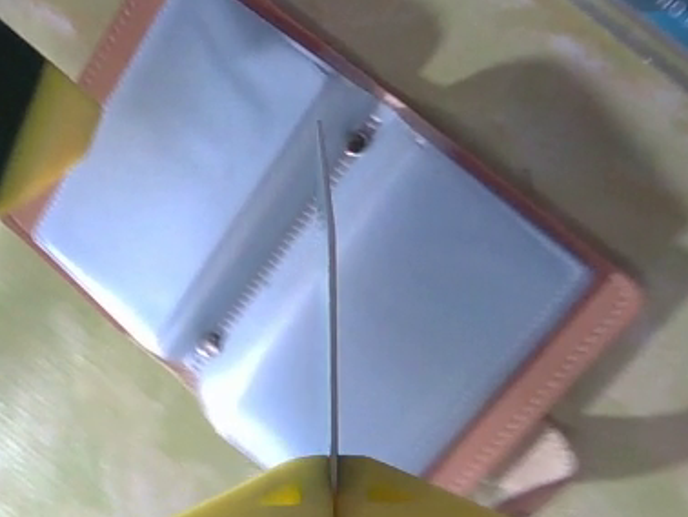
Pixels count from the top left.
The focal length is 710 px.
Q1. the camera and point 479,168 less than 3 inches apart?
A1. No.

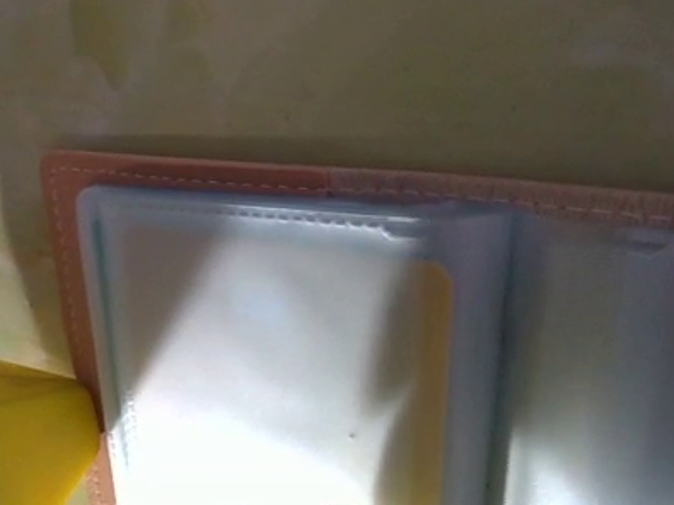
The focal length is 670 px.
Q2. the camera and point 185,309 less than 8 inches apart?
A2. Yes.

